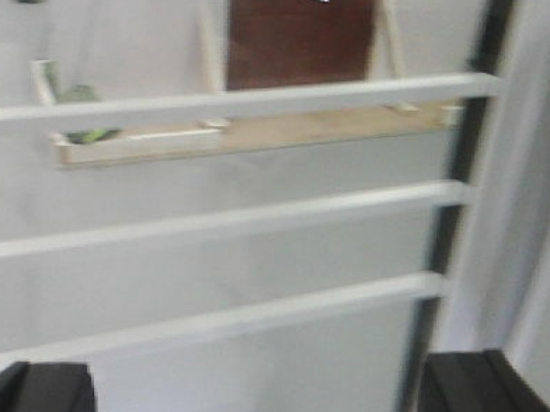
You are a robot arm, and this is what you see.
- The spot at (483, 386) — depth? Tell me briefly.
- Somewhere near 10.5 centimetres.
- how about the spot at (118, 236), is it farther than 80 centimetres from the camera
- Nope.
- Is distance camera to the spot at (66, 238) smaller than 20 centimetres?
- Nope.
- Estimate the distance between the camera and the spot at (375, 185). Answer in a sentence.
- It's about 46.8 centimetres away.
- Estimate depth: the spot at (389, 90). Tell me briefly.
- Around 43.2 centimetres.
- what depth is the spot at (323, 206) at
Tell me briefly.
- About 45.5 centimetres from the camera.
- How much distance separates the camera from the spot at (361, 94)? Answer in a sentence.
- It's about 42.1 centimetres away.
